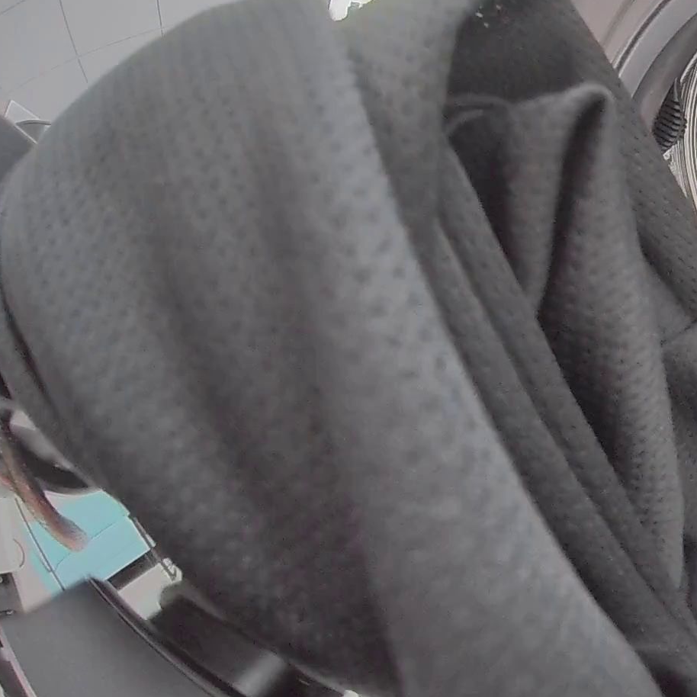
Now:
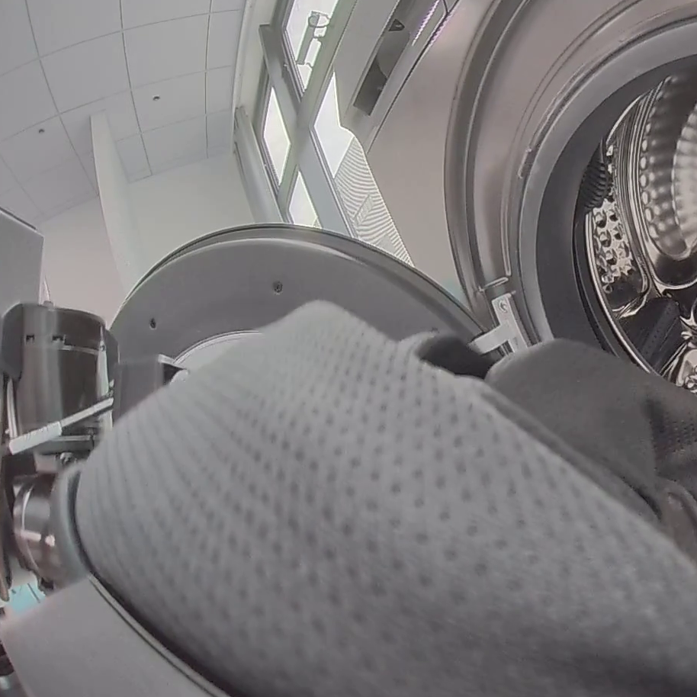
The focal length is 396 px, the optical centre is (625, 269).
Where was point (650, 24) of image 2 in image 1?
out of view
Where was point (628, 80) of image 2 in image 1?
out of view
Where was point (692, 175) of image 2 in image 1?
out of view
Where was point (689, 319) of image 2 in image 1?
out of view
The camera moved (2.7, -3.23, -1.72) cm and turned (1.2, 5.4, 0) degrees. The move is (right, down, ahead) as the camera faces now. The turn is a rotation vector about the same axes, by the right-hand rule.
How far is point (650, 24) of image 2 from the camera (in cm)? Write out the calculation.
Match in image 1: out of view, so can't triangulate
Depth by eye ~ 16.8 cm
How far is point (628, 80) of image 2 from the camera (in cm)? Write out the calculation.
Match in image 1: out of view, so can't triangulate
Depth by eye ~ 18.2 cm
